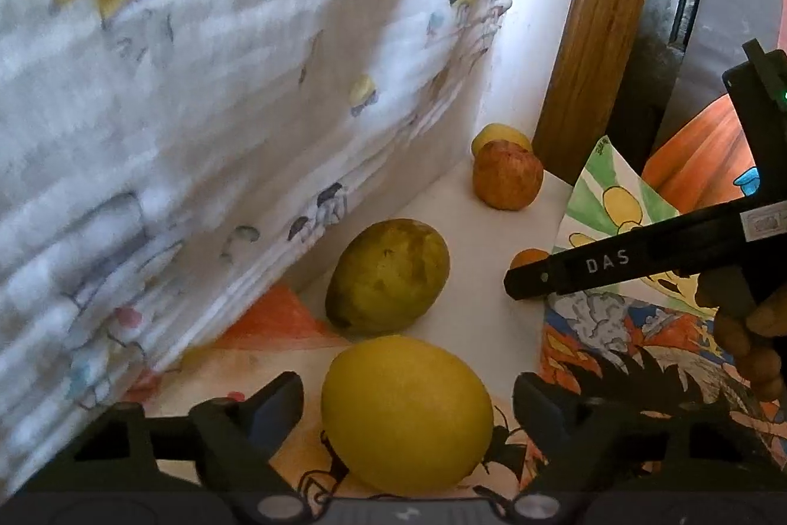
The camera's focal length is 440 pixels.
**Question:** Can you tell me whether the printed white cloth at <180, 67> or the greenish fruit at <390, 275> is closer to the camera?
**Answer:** Looks like the printed white cloth.

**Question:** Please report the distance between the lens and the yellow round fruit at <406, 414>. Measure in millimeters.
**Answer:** That's 126 mm.

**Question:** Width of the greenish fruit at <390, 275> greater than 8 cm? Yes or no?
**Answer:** no

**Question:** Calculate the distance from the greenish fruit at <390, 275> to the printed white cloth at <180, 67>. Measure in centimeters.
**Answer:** ~13.8 cm

